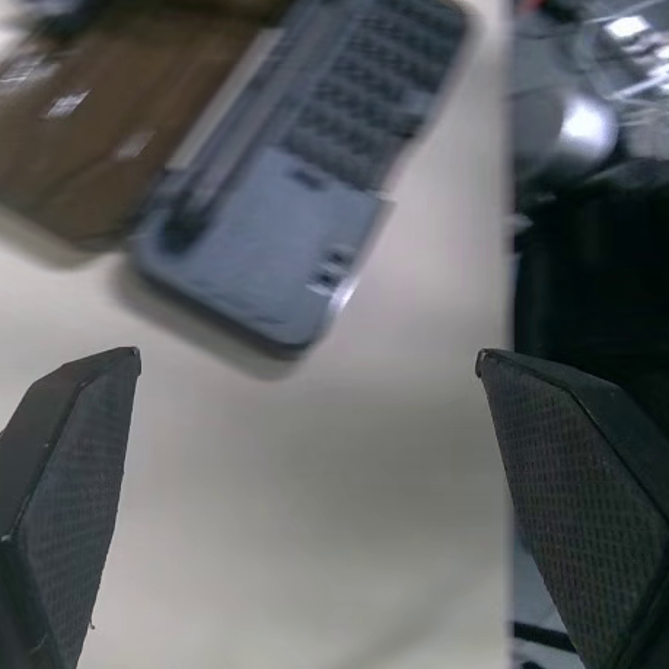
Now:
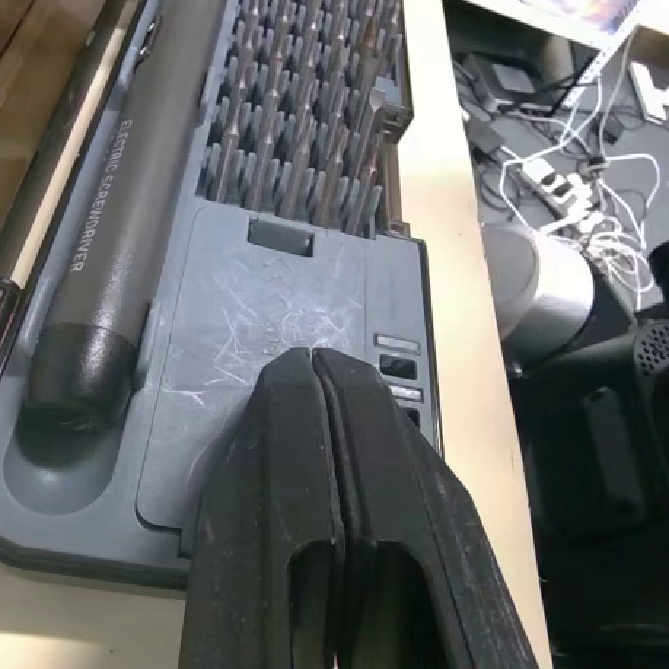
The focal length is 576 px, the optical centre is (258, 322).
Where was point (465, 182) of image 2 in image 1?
[495, 63]
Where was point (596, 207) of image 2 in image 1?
out of view
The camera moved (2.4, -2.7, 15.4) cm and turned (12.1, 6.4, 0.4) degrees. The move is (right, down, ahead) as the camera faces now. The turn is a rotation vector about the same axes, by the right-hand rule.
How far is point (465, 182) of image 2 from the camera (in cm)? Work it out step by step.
Same point in image 1: (495, 63)
Lens distortion: small
With the camera's turn undone = (495, 63) rotated by (-12.1, -6.4, -0.4) degrees = (409, 204)
Shift in x = 409 - 465 = -56 px
Pixels from centre = 409 - 258 = 151 px
Depth = (focal length × move right - pixels from centre × move ahead) / shift = (576 × 2.4 - 151 × 15.4) / (-56) = (1382.4 - 2325.4) / (-56) = -943 / (-56) = 16.8 cm
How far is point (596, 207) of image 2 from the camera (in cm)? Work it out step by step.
Same point in image 1: out of view, so can't triangulate
Depth by eye ≈ 121.0 cm
